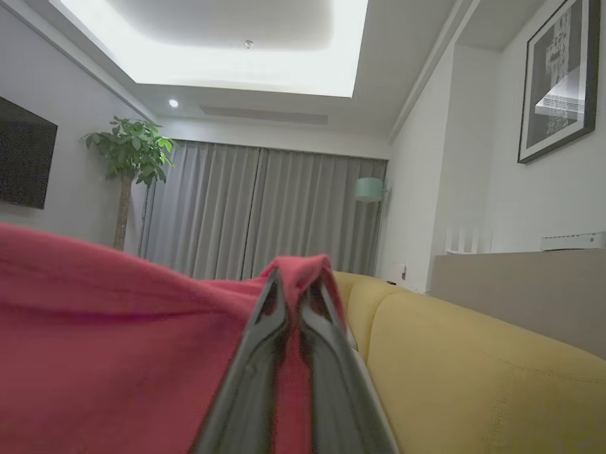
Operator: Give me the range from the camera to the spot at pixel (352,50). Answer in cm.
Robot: 260 centimeters
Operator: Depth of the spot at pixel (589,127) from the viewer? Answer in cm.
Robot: 111 centimeters
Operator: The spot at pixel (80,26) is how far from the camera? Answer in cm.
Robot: 256 centimeters
